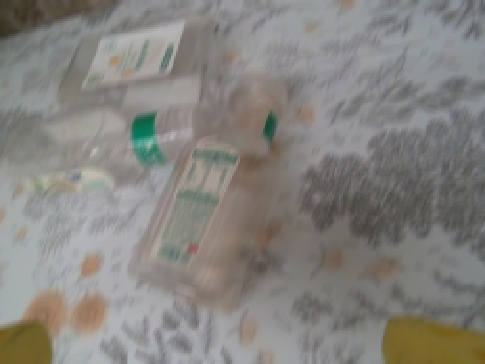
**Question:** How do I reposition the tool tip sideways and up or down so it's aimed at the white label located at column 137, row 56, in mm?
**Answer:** 63 millimeters left / 67 millimeters up

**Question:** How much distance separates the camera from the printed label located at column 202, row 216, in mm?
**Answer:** 184 millimeters

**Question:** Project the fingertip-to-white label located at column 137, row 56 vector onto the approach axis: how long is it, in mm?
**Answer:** 239 millimeters

